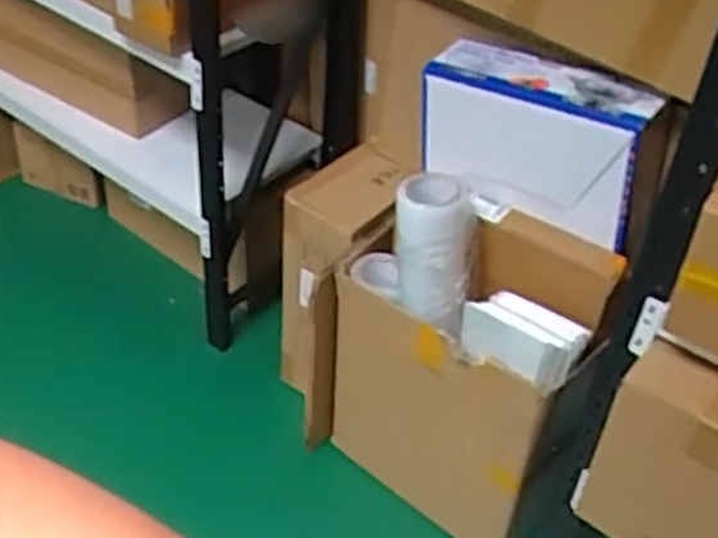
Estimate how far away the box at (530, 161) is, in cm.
135.1
